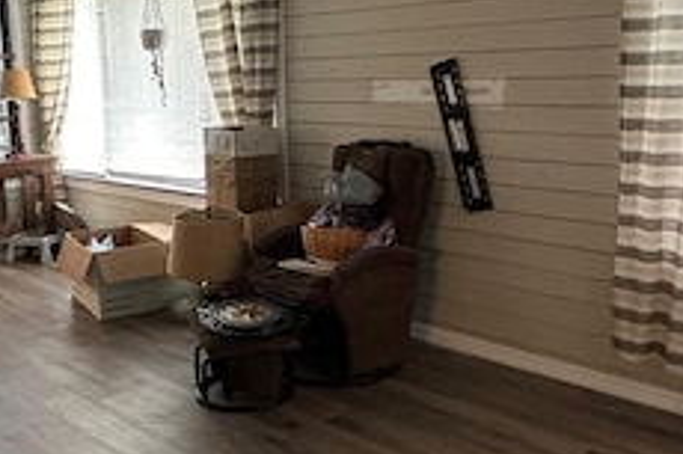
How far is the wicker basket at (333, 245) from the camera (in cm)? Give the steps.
Edge pixels: (300, 235), (366, 238)
True size ~ 32.3 cm
Size in pixels = sqrt((366 - 300)**2 + (238 - 235)**2) = 66 px
Focal length ~ 740 px
Depth = focal length * true size / size in pixels = 740 * 32.3 / 66 = 362.2 cm
